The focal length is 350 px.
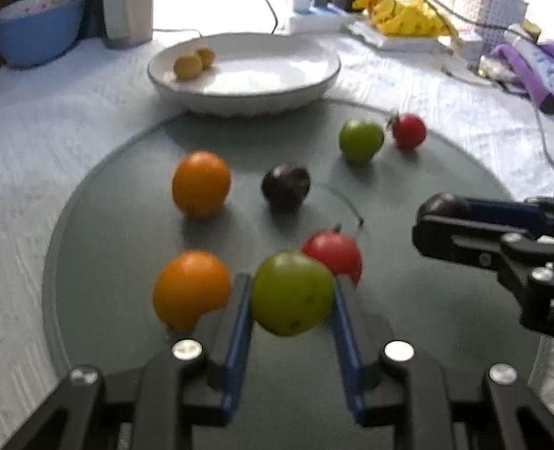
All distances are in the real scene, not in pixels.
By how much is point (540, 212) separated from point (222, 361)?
149 mm

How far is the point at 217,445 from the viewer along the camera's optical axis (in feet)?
0.386

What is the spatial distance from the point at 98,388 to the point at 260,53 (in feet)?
1.181

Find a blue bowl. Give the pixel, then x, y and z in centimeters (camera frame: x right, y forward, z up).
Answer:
(35, 27), at (-30.1, 29.5, 23.3)

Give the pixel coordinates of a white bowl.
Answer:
(309, 84)

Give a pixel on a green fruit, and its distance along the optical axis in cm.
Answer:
(291, 293), 10.2 cm

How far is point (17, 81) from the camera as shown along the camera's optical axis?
318 mm

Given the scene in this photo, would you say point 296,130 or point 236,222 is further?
point 296,130

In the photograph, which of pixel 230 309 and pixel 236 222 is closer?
pixel 230 309

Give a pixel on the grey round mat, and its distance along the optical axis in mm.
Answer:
(433, 174), 231 mm

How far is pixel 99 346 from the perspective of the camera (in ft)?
0.463

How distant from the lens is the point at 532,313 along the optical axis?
81 mm

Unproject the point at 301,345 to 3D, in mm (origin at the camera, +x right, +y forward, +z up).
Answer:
(11, 149, -54)

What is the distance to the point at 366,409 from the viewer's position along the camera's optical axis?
66 millimetres

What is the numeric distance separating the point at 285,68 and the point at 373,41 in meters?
0.154

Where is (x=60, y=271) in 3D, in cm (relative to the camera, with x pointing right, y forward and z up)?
(-12.0, 16.5, -2.8)

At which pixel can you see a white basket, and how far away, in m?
(490,5), 0.362 m

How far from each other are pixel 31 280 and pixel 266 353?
0.138 m

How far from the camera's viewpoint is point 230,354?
0.257 ft

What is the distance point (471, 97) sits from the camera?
32.7 centimetres

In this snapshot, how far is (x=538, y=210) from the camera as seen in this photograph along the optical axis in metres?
0.128

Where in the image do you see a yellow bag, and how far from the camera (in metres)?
[405, 16], 0.370 metres

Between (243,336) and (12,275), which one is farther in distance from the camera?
(12,275)
